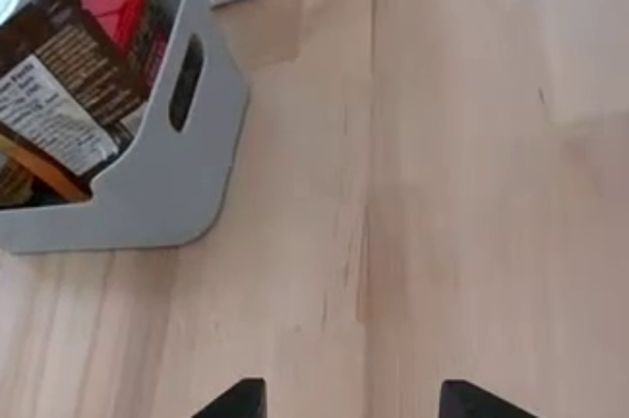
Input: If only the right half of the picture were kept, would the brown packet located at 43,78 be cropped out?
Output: yes
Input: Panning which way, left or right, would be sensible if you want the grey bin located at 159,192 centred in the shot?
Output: left
